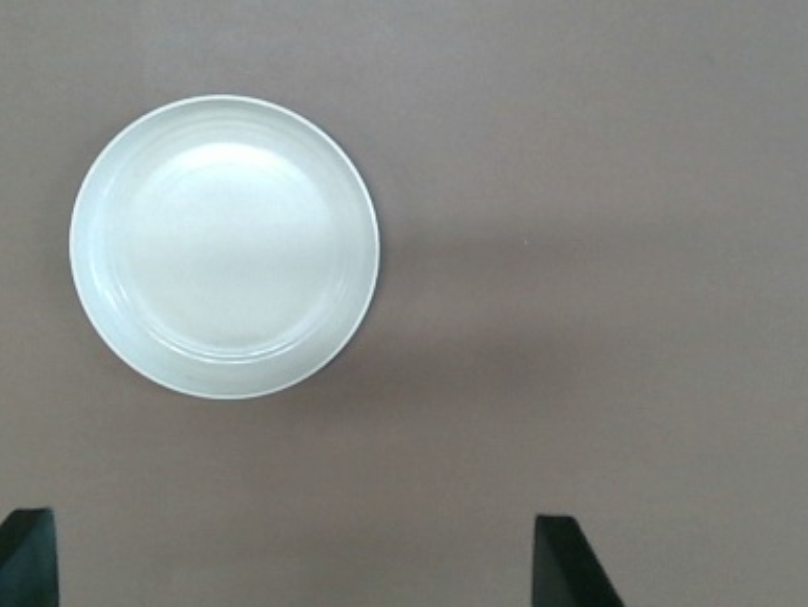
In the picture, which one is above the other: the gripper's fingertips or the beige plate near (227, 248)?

In the picture, the beige plate near (227, 248) is above the gripper's fingertips.

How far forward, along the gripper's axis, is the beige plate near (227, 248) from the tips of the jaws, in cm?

Approx. 38.4 cm.

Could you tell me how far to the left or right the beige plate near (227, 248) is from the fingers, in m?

Estimate: 0.071 m to the left.

